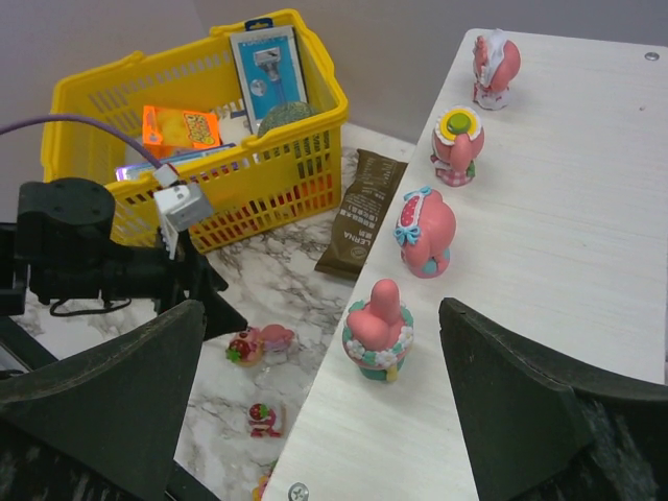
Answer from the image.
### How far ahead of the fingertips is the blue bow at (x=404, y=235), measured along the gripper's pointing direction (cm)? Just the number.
9.6

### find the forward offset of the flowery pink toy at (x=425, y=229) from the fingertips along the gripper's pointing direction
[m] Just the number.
0.097

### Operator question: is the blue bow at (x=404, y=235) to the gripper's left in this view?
No

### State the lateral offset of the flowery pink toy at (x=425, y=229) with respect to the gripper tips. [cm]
right by 6.3

